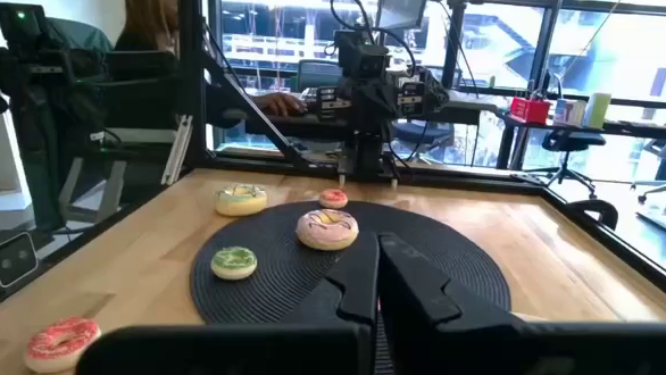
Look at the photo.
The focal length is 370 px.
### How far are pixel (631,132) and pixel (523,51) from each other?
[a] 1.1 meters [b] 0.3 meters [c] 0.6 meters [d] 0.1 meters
a

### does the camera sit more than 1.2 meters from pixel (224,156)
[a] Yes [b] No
b

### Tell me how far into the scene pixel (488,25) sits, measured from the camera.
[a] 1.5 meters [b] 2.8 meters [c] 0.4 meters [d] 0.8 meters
b

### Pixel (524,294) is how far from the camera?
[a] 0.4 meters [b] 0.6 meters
a

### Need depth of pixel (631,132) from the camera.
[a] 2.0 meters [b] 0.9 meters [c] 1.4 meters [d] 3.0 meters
a

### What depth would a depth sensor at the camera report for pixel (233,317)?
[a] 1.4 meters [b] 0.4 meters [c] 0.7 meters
b

